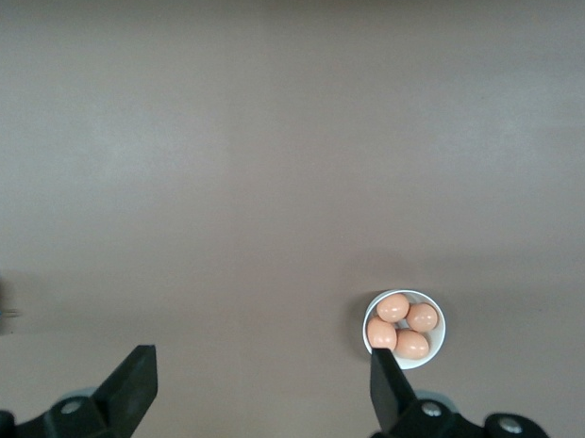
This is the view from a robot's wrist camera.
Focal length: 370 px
the bowl near 406,327 depth (from camera):
0.54 metres
estimated depth of the point at 431,148:
0.54 metres
the point at 50,200 depth (from camera):
0.56 metres
straight-line distance the bowl near 406,327 to the point at 50,200:
0.57 metres
the point at 278,36 depth estimate:
0.53 metres
straight-line distance the point at 243,374 to the point at 431,148:
0.45 metres
